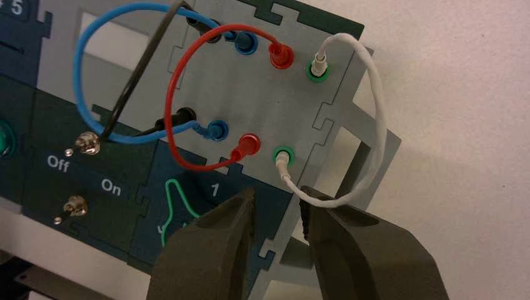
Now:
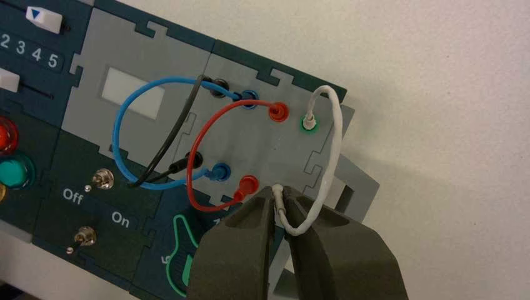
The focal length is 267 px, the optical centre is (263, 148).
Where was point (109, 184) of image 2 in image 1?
[95, 148]
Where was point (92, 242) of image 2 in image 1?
[83, 212]
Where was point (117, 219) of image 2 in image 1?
[107, 187]
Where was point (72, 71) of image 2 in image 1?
[40, 18]
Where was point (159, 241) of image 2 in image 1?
[154, 209]
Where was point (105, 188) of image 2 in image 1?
[92, 153]
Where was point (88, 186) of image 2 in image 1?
[69, 150]
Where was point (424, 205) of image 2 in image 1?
[446, 168]
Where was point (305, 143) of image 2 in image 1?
[313, 93]
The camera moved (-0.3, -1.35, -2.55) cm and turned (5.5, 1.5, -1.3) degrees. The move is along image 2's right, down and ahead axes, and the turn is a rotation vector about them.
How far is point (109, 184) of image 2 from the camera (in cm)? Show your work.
Same point in image 1: (95, 148)
Lens distortion: small
With the camera's turn undone = (95, 148) rotated by (-5.5, -1.5, 1.3) degrees = (84, 170)
Disparity in x = 84 − 109 = -25 px
Pixels from centre = 84 − 263 = -179 px
Depth = (focal length × move right − pixels from centre × move ahead) ÷ disparity = (267 × (-0.3) − (-179) × (-2.55)) ÷ (-25) = (-80.1 − 456.45) ÷ (-25) = -536.55 ÷ (-25) = 21.5 cm
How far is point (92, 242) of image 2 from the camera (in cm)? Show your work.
Same point in image 1: (83, 212)
Lens distortion: small
With the camera's turn undone = (83, 212) rotated by (-5.5, -1.5, 1.3) degrees = (66, 237)
Disparity in x = 66 − 92 = -26 px
Pixels from centre = 66 − 263 = -197 px
Depth = (focal length × move right − pixels from centre × move ahead) ÷ disparity = (267 × (-0.3) − (-197) × (-2.55)) ÷ (-26) = (-80.1 − 502.35) ÷ (-26) = -582.45 ÷ (-26) = 22.4 cm
